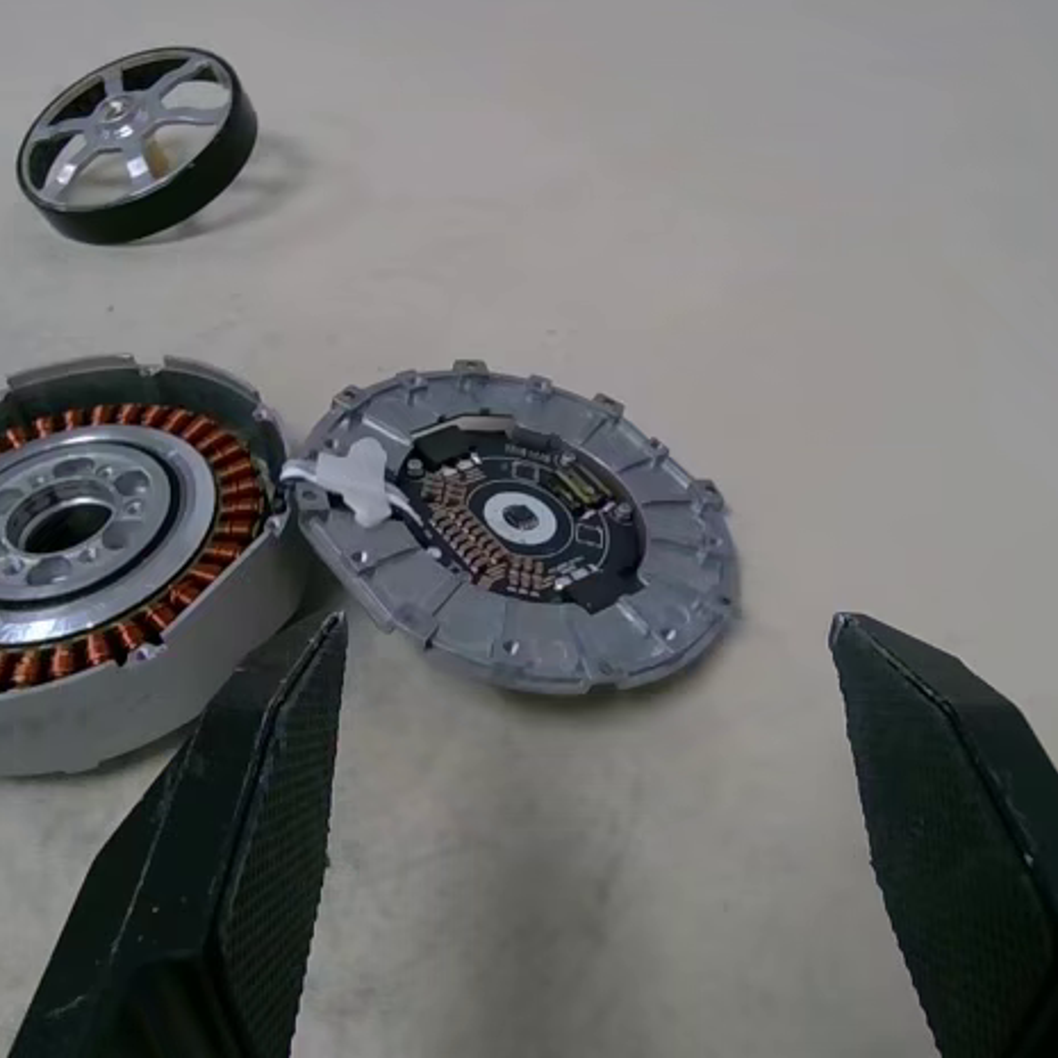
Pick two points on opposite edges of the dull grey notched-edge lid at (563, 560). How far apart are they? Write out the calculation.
Actual span ≈ 8.0 cm
Opposite edges: (335, 398), (699, 656)
Span in the image = √((699 − 335)² + (656 − 398)²) = 446 px
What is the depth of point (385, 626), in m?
0.136
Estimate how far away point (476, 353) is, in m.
0.223
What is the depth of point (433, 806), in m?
0.140
